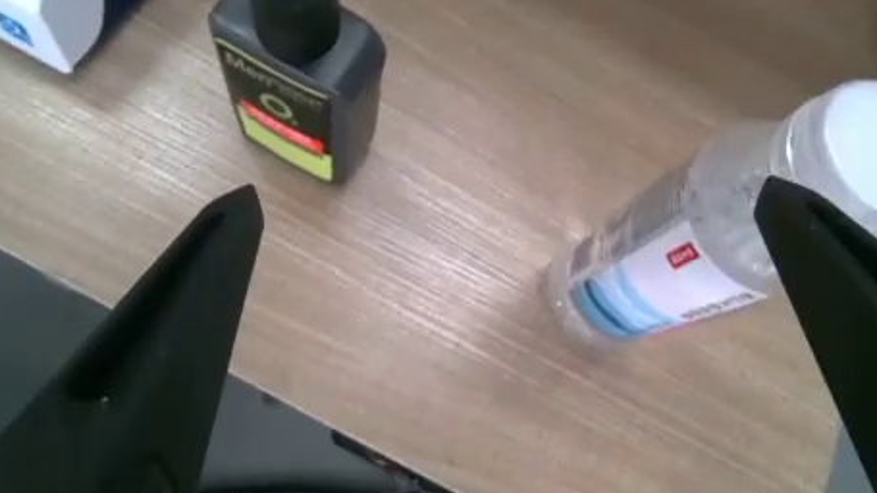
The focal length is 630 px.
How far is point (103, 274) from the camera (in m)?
0.31
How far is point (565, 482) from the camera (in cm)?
32.4
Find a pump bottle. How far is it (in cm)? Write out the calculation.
Position in the image: (295, 74)
Edge pixels: (215, 44), (385, 51)
Span in pixels = √((385 − 215)² + (51 − 44)²) = 170 px
Actual span ≈ 7.0 cm
Depth = focal length × actual span ÷ span in pixels = 630 × 7.0 ÷ 170 = 25.9 cm
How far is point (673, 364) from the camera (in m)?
0.35
